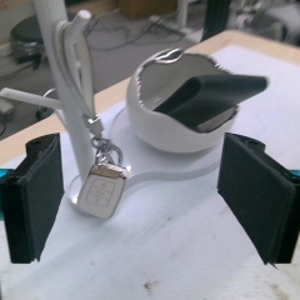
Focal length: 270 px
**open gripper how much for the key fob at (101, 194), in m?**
Approx. 0.04m.

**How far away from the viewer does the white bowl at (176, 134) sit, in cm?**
Approx. 29cm.

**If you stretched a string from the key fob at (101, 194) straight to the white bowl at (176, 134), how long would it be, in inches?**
Approx. 4in.

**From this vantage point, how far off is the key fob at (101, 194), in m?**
Approx. 0.27m.

